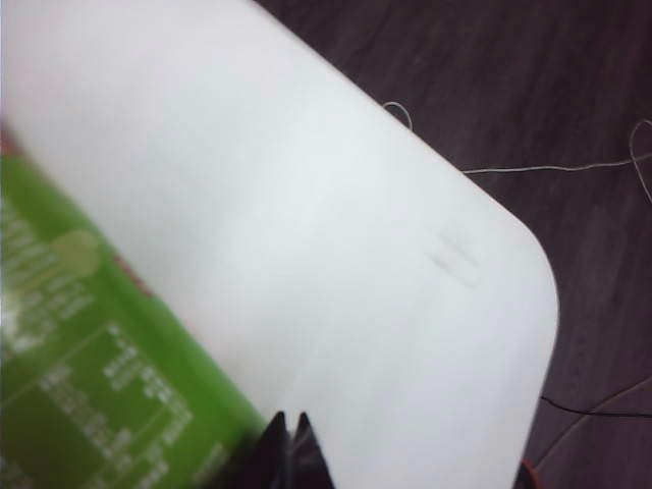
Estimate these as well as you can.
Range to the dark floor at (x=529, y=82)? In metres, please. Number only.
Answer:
1.158
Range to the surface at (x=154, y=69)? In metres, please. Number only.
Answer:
0.160
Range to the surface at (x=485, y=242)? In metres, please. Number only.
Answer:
0.220
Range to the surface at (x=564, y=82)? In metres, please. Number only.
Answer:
1.217
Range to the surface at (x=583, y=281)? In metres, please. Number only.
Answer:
1.054
